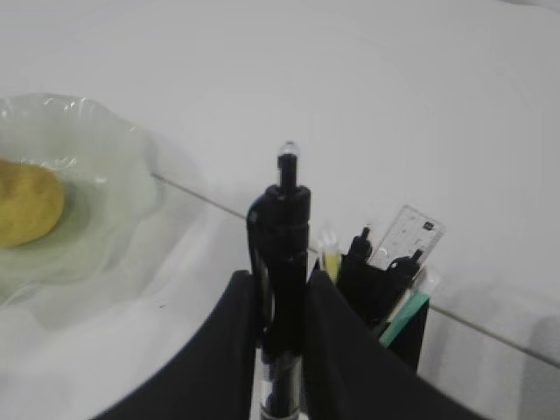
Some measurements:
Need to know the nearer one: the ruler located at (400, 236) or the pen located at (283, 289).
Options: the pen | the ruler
the pen
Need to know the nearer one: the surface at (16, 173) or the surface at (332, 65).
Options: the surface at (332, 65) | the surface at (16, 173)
the surface at (16, 173)
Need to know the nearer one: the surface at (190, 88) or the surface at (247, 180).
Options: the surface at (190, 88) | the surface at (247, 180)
the surface at (247, 180)
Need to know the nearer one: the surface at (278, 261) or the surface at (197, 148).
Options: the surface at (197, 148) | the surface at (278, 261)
the surface at (278, 261)
